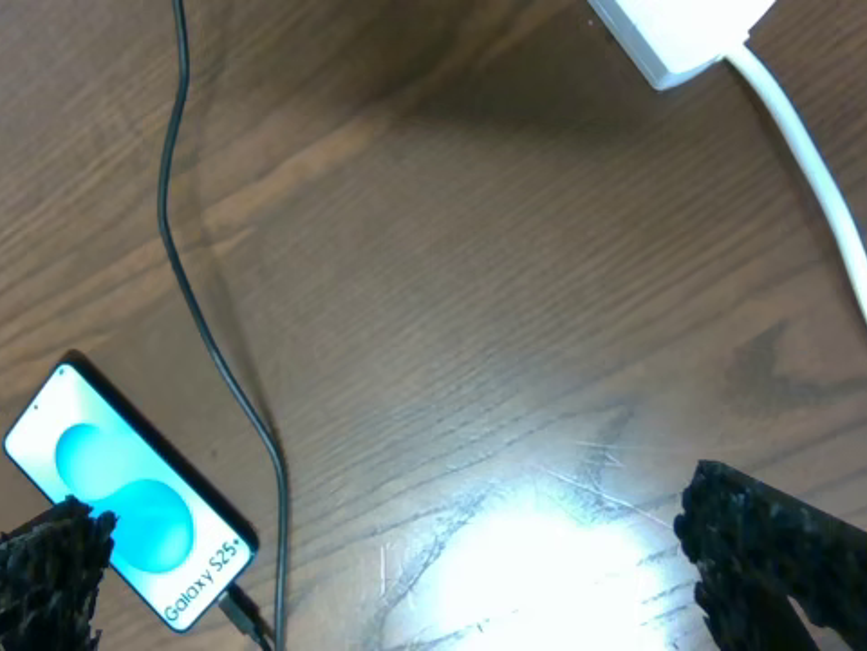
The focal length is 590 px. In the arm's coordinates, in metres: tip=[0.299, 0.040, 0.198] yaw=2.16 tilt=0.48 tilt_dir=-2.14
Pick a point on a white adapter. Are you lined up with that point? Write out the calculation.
White adapter: at (676, 35)
Going straight down, the gripper lands at: (454, 396)
Error right in the picture: about 0.096 m
Error up in the picture: about 0.160 m
Picture right, in the arm's axes = (cos(yaw), sin(yaw)) = (cos(2.16), sin(2.16)) = (-0.556, 0.831)
Picture up, in the arm's axes = (-sin(yaw), cos(yaw)) = (-0.831, -0.556)
Move = error right * picture right + error up * picture up = 0.096 * (-0.556, 0.831) + 0.160 * (-0.831, -0.556) = (-0.186, -0.009) m
Goal = tip + move = (0.299, 0.040) + (-0.186, -0.009) = (0.113, 0.031) m
Length of the move = sqrt((-0.186)^2 + (-0.009)^2) = 0.186 m
Lined up (within 0.02 m)? 0.186 >= 0.02, so no
